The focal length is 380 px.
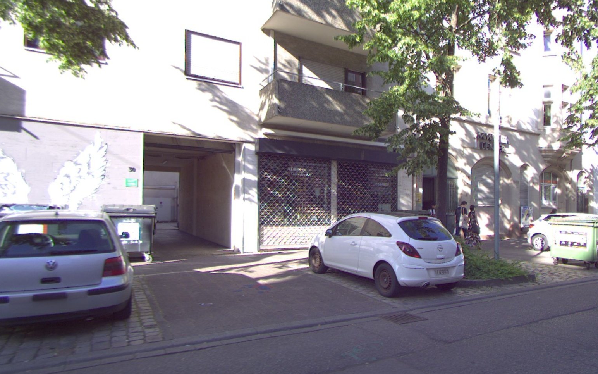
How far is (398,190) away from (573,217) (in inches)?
249

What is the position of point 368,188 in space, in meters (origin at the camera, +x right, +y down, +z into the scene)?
(2.68, 0.07, 14.44)

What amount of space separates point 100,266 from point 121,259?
1.46ft

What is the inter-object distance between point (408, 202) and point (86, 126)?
37.4 ft

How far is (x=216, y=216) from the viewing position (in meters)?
14.9

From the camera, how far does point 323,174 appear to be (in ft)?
44.7

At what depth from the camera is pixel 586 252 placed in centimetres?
973

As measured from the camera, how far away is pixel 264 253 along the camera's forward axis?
1156cm

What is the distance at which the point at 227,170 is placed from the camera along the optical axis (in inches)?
537

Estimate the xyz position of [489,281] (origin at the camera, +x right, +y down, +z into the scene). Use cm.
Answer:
(392, 188, 754)

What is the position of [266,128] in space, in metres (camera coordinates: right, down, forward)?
(-1.03, -1.83, 12.53)

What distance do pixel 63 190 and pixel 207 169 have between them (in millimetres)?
6480

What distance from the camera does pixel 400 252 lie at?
21.0ft

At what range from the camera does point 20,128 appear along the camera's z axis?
9.92 meters

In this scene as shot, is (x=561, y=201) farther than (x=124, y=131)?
Yes

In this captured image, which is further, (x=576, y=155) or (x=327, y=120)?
(x=576, y=155)

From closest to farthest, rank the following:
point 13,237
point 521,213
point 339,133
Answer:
point 13,237
point 339,133
point 521,213

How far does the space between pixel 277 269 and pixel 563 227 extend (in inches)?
317

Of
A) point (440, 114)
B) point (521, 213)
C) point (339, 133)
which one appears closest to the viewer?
point (440, 114)

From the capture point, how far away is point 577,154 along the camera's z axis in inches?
844

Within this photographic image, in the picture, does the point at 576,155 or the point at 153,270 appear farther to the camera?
the point at 576,155

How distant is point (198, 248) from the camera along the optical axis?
12.4 metres

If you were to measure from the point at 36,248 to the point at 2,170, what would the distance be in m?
6.81
